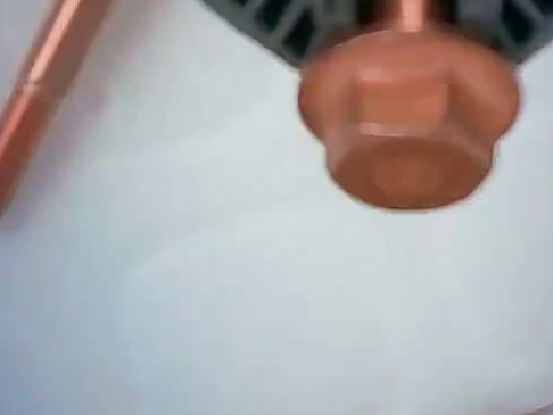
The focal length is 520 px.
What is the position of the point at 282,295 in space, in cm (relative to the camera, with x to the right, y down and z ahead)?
(0.3, 4.0, 23.8)

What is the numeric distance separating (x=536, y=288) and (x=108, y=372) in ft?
0.649

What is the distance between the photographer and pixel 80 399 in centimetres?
25.0

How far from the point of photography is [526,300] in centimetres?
23.2

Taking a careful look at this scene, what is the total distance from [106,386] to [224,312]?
0.068m

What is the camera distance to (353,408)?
246mm

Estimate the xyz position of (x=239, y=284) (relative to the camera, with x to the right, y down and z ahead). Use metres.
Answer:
(-0.017, 0.035, 0.238)

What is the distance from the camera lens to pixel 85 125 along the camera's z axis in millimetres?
228

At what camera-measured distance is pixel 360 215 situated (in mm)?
230

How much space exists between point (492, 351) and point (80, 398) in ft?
0.631

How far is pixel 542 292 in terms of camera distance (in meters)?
0.231

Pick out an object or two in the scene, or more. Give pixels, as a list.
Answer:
- bolt (407,125)

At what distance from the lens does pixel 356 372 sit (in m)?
0.243

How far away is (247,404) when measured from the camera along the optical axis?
9.74 inches

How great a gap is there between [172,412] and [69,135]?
138 mm
